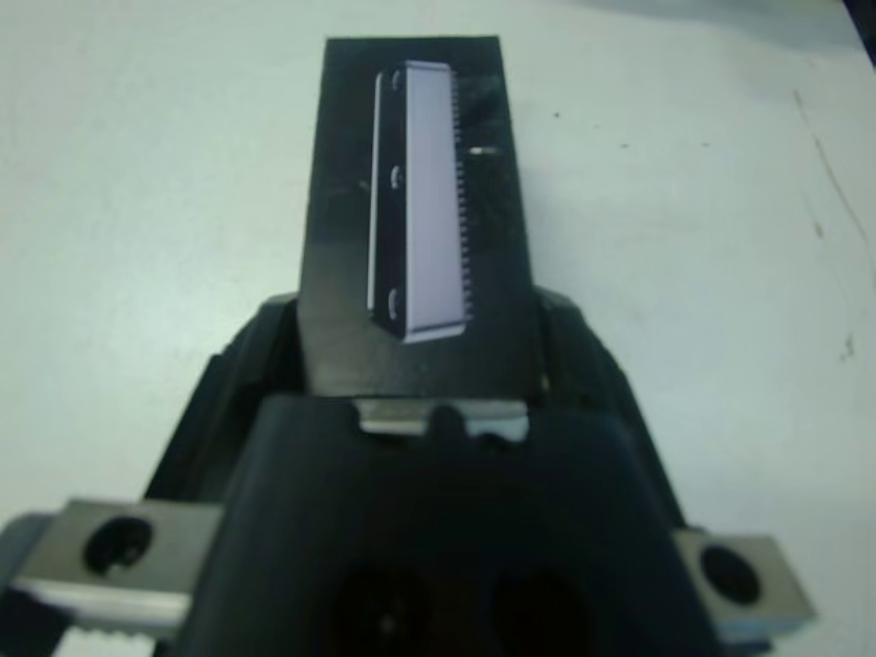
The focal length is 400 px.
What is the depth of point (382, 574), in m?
0.041
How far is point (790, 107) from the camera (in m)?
0.180
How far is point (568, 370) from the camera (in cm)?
8.0
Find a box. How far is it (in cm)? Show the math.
Location: (418, 297)
Endpoints: (308, 219), (522, 217)
Span in the image = √((522 - 308)² + (219 - 217)²) = 214 px
True span ≈ 5.2 cm
Depth = focal length × true span / span in the image = 400 × 5.2 / 214 = 9.7 cm
